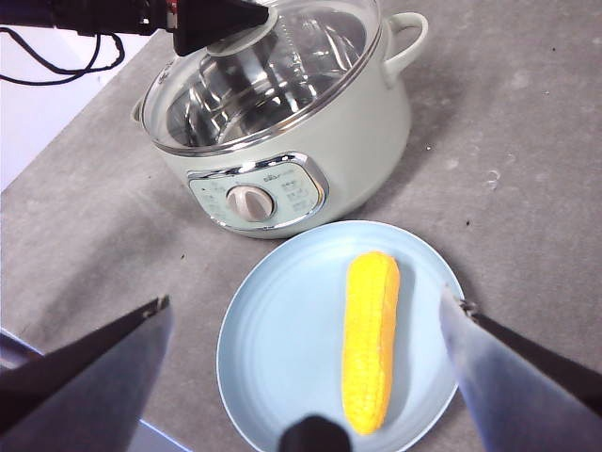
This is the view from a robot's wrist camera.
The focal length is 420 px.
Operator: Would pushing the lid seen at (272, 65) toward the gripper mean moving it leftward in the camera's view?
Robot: no
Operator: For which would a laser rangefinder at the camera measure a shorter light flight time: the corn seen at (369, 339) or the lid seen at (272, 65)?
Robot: the corn
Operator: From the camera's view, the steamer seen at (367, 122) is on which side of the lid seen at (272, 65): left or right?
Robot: right
